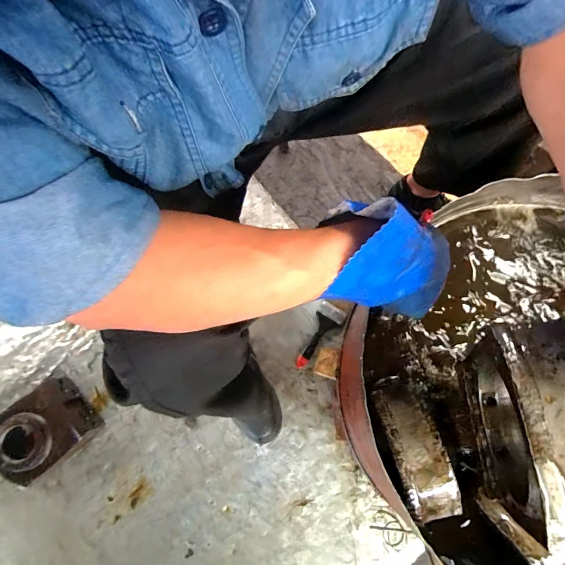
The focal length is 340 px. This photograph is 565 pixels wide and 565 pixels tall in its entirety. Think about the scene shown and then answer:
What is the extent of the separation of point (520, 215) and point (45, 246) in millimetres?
634

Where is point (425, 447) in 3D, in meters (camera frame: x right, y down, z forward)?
(0.165, 0.191, 0.371)

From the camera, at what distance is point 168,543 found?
73.8 centimetres

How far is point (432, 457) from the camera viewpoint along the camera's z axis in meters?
0.368

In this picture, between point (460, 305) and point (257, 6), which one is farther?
point (460, 305)

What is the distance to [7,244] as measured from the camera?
0.181 m

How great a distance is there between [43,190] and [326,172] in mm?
843

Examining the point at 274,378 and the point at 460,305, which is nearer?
the point at 460,305

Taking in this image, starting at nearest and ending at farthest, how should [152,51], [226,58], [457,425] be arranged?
[152,51] → [226,58] → [457,425]

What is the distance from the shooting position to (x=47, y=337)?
89.0 centimetres

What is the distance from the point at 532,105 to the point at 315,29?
0.190 meters

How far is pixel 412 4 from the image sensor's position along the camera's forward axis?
0.256m

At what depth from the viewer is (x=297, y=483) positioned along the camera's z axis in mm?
722

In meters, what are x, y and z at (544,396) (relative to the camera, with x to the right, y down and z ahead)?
(0.187, 0.082, 0.230)

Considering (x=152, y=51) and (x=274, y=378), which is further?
(x=274, y=378)

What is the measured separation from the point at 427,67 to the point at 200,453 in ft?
2.772

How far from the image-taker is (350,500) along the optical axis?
704mm

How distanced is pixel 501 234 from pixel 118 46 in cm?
56.1

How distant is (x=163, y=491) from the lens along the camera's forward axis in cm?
76.8

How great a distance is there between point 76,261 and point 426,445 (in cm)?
38.8

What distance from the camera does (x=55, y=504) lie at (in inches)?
30.35

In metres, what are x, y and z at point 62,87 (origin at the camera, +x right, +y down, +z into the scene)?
(-0.107, -0.094, 0.174)

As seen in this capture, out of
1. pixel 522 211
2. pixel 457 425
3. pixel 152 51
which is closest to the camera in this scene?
pixel 152 51
